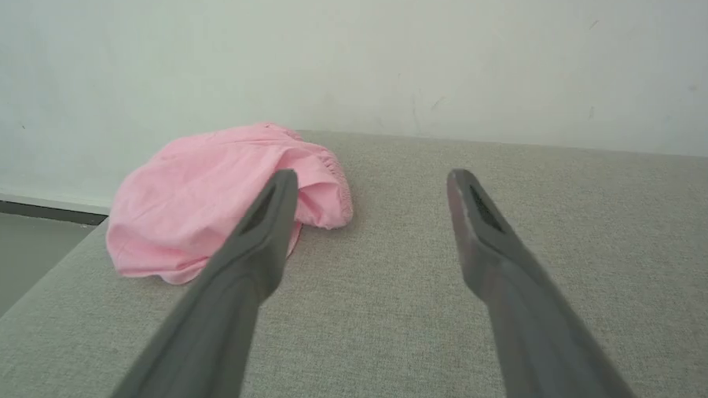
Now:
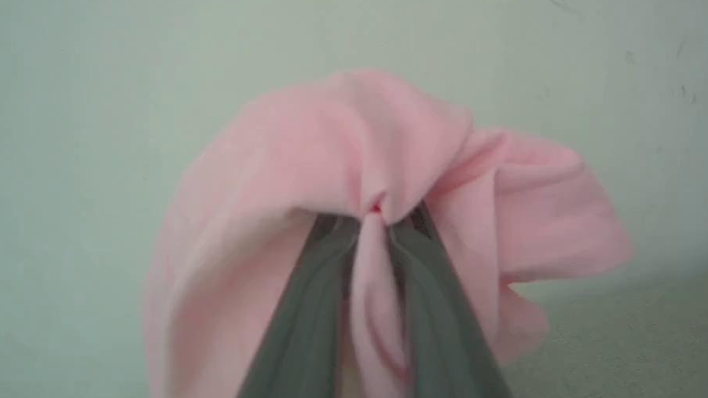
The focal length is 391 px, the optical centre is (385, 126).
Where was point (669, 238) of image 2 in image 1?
[694, 110]
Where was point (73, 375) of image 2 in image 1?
[180, 130]
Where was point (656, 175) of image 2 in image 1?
[689, 35]
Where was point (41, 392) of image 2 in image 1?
[156, 142]
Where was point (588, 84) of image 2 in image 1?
out of view
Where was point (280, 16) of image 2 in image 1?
out of view
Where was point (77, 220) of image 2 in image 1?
out of view
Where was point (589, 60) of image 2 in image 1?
out of view
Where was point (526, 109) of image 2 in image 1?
out of view
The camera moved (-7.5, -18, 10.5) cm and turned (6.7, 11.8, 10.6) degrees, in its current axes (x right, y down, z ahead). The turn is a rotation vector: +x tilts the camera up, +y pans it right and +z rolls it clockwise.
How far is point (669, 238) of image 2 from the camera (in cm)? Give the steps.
In image 1: (694, 110)
Lens distortion: too large to triangulate
Estimated depth ~ 53.2 cm
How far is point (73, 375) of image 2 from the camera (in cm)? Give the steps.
In image 1: (180, 130)
Lens distortion: too large to triangulate
Estimated depth ~ 53.5 cm
